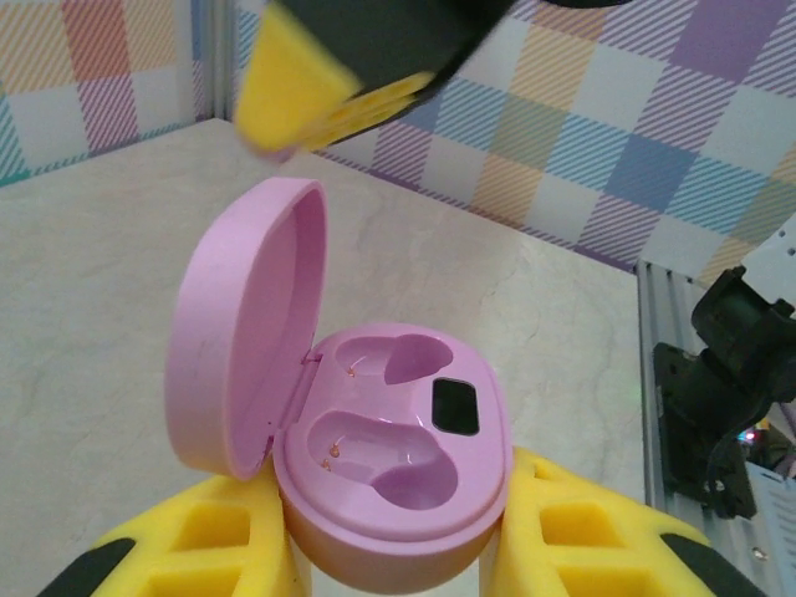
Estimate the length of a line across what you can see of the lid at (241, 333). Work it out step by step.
Actual span ~ 4.5 cm
Edge pixels: (210, 470), (278, 178)
Span in the image = sqrt((278 - 210)**2 + (470 - 178)**2) = 300 px
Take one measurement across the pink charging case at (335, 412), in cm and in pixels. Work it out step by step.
Actual span ~ 5.5 cm
Edge pixels: (192, 260), (473, 559)
Span in the image = sqrt((473 - 192)**2 + (559 - 260)**2) = 410 px
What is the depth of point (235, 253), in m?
0.058
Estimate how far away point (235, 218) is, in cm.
6.4
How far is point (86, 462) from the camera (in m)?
0.312
